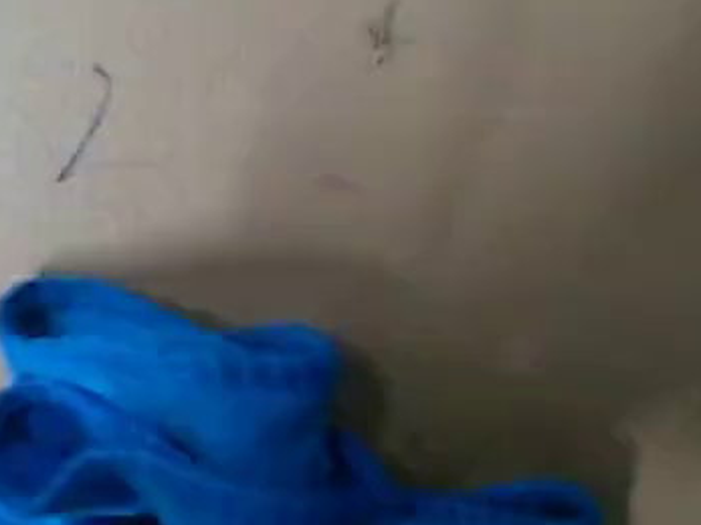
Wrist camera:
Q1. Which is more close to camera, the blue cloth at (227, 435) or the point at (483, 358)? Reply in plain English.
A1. I'd say the blue cloth at (227, 435).

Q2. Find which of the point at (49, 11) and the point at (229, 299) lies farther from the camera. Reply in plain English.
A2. The point at (229, 299), it's more distant.

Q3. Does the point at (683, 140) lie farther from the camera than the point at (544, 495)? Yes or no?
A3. no

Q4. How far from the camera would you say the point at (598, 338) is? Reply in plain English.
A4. It's about 145 mm away.

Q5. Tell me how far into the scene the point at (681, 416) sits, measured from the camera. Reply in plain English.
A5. It's 156 mm away.

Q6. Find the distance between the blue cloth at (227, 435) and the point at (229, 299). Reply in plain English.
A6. 25 mm or so.

